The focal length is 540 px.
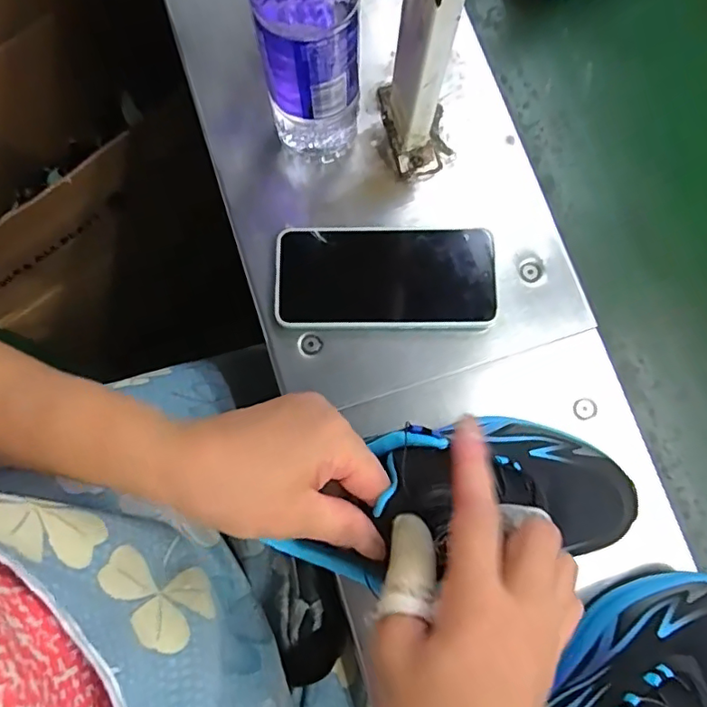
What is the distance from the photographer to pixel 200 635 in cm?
23.9

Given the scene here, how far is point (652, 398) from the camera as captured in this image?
41.5 cm

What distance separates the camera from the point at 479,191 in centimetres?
42.4

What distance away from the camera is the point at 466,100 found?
0.44 m

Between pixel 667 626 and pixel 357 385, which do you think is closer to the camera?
pixel 667 626

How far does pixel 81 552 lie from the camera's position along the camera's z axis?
22.8cm

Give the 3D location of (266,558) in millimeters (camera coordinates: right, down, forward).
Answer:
(-65, 154, 409)

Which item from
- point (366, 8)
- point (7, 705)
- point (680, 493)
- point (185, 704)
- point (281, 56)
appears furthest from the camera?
point (366, 8)

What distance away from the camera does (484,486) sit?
239 millimetres

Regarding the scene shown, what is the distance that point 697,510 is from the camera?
40.0 centimetres

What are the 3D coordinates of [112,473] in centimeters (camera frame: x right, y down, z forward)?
(-10.0, 5.0, 22.7)

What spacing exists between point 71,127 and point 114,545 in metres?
0.97

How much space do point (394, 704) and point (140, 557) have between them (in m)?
0.13

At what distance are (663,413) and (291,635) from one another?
31.8 centimetres

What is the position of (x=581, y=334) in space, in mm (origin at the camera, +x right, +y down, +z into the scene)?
(169, -14, 403)

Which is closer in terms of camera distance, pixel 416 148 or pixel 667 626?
pixel 667 626

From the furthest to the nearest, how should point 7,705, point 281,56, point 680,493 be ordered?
point 680,493 > point 281,56 > point 7,705

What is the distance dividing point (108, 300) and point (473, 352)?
0.59m

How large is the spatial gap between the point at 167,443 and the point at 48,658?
84 millimetres

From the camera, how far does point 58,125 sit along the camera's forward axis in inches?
38.07

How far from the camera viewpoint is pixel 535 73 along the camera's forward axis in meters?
0.47

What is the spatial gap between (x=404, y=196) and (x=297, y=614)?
31.5cm

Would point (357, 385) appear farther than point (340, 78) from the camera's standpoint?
Yes
